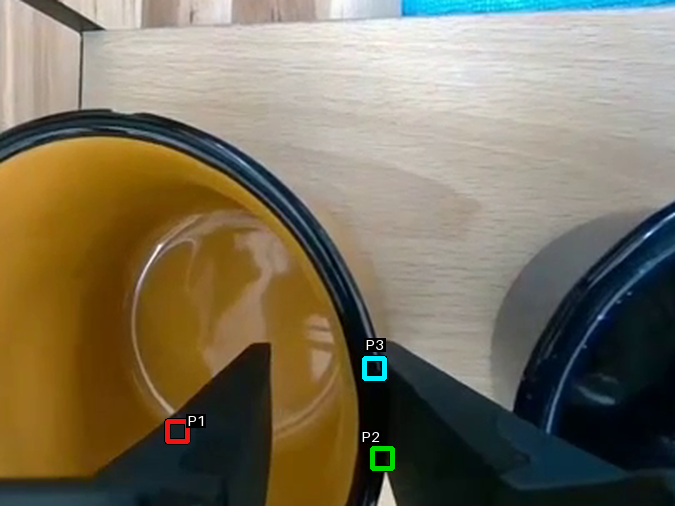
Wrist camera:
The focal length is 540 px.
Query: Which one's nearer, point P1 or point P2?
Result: Point P1
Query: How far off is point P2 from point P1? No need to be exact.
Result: 42mm
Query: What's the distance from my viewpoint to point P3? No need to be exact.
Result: 93mm
